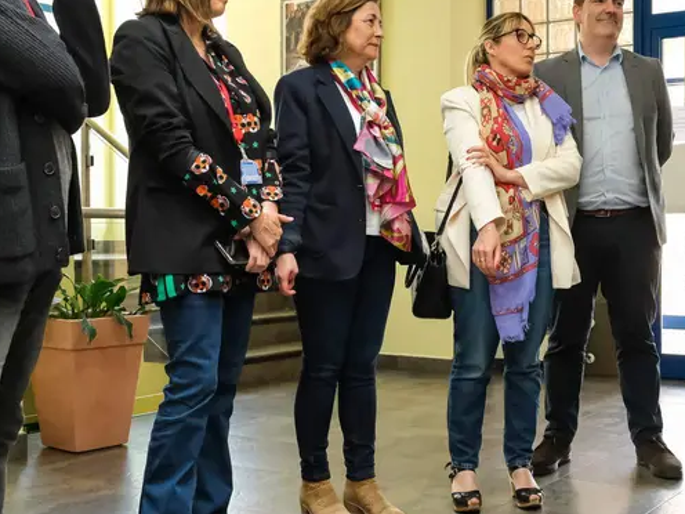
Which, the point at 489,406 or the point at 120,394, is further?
the point at 489,406

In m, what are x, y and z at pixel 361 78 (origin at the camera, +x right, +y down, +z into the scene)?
(0.05, -0.50, 2.86)

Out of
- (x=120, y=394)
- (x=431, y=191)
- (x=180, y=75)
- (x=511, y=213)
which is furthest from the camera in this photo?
(x=431, y=191)

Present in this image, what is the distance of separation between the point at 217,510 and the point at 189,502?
18 cm

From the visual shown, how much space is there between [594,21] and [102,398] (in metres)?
2.34

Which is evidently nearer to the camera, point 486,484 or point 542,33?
point 486,484

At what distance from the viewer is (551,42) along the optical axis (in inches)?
255

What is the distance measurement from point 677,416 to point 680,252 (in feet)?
5.94

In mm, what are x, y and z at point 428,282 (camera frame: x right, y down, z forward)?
(251, 74, 2936)

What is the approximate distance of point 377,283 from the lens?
282cm

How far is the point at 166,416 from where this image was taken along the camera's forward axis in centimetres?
233

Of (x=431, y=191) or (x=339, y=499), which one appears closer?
(x=339, y=499)

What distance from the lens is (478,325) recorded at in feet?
9.89

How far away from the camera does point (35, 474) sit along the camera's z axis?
3.65m

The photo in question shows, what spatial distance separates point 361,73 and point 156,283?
0.93 m

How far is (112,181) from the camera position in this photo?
6644 millimetres

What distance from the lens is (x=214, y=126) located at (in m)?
2.40

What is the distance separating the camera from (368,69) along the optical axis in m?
2.94

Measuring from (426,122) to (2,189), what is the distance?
15.9ft

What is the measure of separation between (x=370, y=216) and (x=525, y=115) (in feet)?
2.16

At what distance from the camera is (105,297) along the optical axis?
4185 mm

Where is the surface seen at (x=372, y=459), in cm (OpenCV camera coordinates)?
(9, 59, 295)

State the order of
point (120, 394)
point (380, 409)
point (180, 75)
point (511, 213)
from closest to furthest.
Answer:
point (180, 75), point (511, 213), point (120, 394), point (380, 409)
